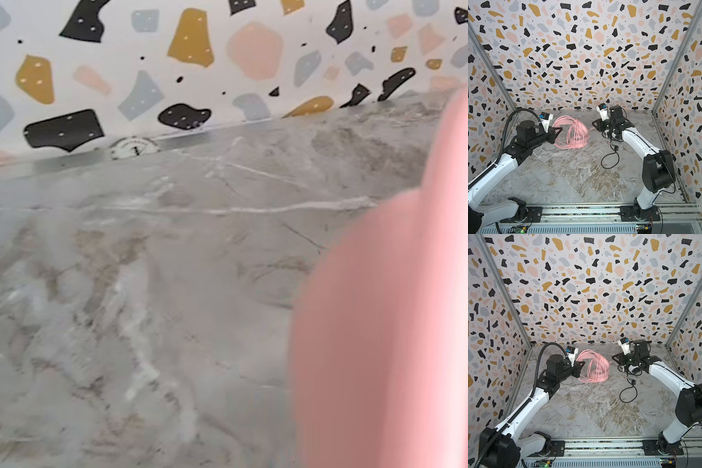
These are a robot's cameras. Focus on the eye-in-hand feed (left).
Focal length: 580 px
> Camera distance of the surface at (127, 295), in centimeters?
45.9 centimeters.
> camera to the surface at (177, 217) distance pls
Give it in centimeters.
51.0 centimeters.
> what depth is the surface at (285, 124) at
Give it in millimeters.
611 millimeters.
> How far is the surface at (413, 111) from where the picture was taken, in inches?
25.1 inches.
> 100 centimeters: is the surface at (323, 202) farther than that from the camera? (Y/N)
N.
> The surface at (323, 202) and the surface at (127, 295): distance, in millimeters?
180 millimeters.
